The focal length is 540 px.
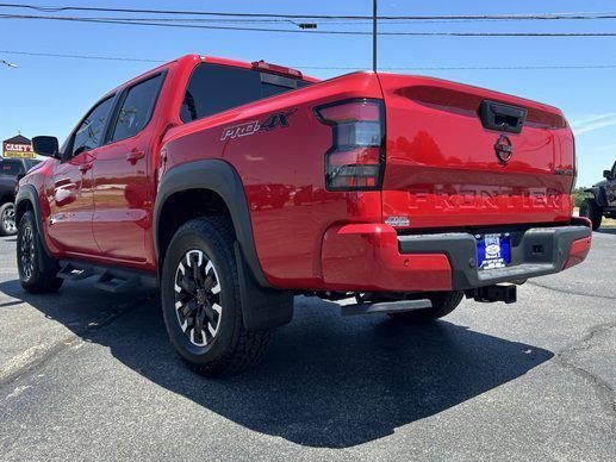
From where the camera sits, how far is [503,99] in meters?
2.99

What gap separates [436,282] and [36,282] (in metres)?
4.83

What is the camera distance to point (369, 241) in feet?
7.52

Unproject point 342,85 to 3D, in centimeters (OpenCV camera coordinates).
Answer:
(16, -67, 242)

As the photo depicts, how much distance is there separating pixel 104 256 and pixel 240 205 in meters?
2.19

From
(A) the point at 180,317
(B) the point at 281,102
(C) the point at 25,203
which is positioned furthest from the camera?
(C) the point at 25,203

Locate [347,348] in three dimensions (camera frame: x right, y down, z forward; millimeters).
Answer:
(279, 826, 3808)

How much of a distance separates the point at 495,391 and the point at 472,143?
4.54 ft

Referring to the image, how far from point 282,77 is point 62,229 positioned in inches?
100

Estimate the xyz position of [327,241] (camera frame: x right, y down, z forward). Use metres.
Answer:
(0.09, 0.04, 2.42)

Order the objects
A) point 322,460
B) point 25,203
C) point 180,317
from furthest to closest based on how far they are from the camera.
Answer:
point 25,203 → point 180,317 → point 322,460

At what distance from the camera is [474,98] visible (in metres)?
2.82

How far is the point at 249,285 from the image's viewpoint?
2.85 meters

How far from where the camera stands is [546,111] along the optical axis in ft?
10.7

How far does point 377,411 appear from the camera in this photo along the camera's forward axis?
2.74m

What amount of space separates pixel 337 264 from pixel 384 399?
0.93m

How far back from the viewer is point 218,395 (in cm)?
297

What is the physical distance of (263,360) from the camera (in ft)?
11.6

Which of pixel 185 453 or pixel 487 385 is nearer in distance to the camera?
pixel 185 453

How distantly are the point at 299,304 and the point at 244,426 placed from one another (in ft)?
8.84

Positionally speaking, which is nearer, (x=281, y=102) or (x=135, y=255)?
(x=281, y=102)

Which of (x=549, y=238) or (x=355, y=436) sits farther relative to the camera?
(x=549, y=238)

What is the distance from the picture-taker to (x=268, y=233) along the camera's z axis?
8.92 feet
